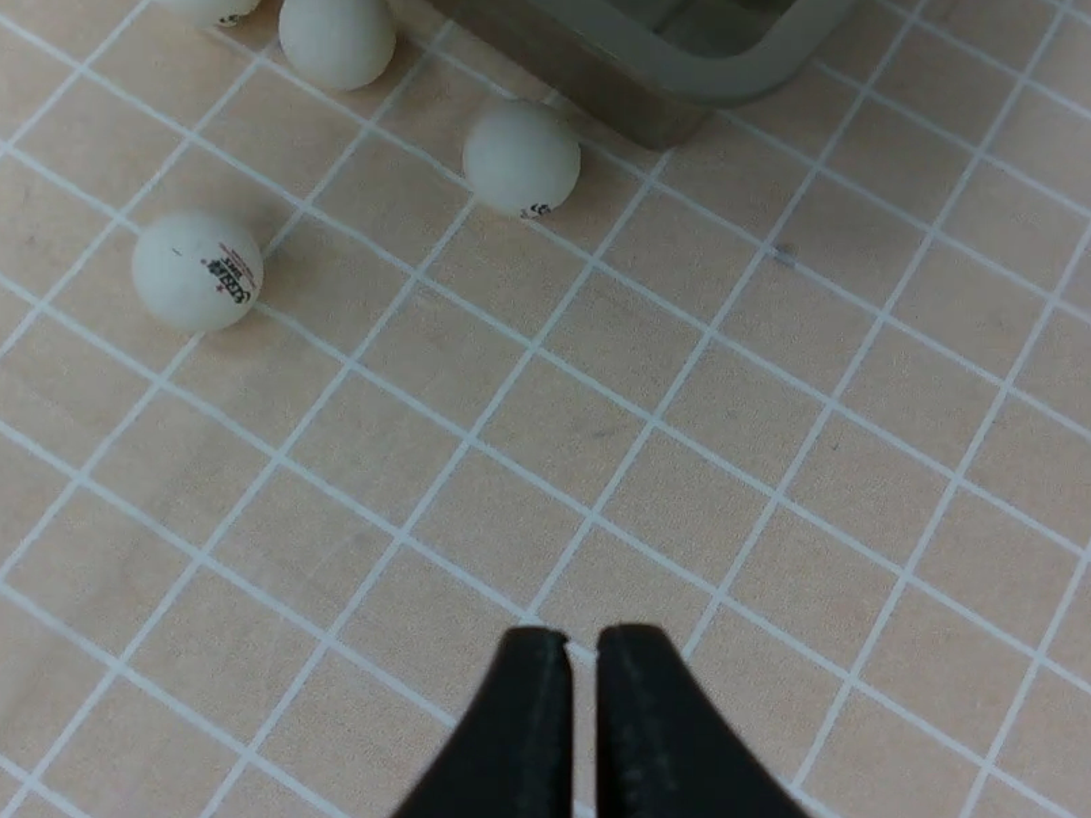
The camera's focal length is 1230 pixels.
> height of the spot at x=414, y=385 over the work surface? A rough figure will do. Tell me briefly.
The spot at x=414, y=385 is 0 inches above the work surface.
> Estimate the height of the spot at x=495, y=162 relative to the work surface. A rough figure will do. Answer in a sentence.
Measured up from the work surface, the spot at x=495, y=162 is at 1 inch.
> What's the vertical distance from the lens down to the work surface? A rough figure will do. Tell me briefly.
The camera is 15 inches above the work surface.
